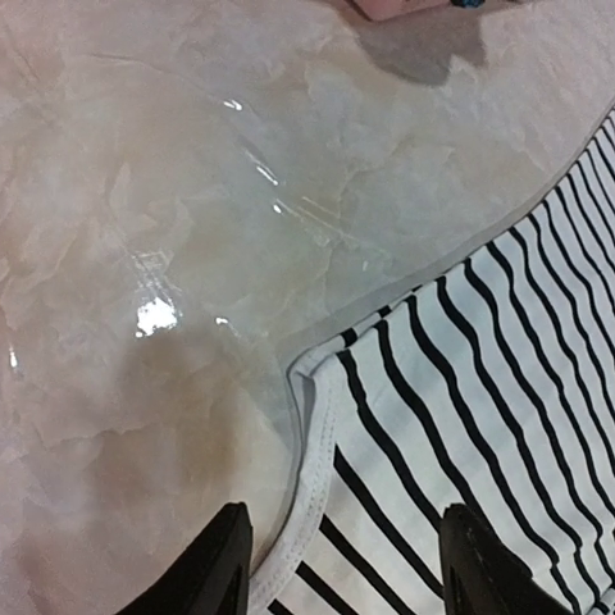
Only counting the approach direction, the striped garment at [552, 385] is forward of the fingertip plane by 10.6 centimeters.
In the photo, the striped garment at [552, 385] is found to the right of the gripper.
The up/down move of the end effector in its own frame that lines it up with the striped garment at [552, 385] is 3.8 centimeters down.
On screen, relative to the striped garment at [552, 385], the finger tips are lower.
